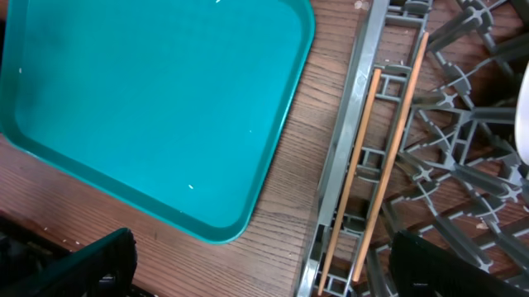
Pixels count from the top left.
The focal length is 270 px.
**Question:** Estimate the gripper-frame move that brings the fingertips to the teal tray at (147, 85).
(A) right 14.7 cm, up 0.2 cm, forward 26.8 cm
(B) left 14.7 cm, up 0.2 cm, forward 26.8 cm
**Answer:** B

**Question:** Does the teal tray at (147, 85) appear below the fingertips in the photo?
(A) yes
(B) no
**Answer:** B

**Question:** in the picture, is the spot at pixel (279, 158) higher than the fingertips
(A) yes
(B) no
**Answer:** A

